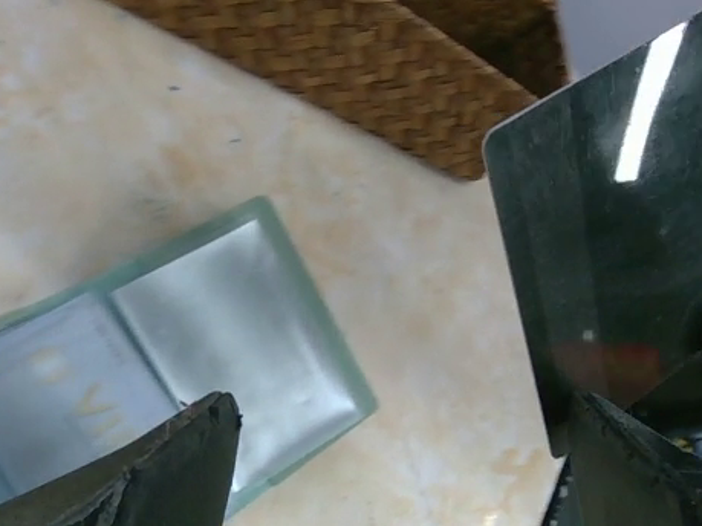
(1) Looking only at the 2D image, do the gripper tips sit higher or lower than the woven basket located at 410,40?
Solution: lower
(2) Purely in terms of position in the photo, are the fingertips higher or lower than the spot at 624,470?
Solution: higher
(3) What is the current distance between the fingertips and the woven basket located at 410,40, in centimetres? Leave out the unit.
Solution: 22.2
